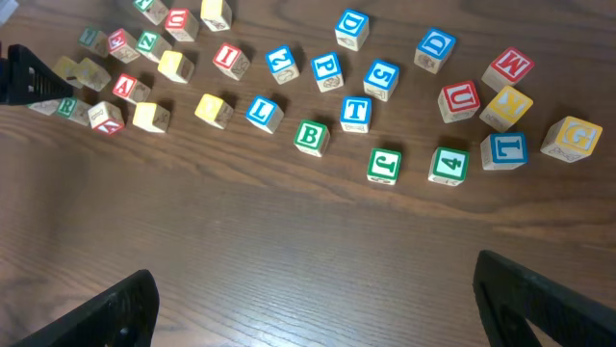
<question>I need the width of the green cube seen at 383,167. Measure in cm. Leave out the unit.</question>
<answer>3.1</answer>
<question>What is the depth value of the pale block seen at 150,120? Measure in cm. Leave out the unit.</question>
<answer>39.8</answer>
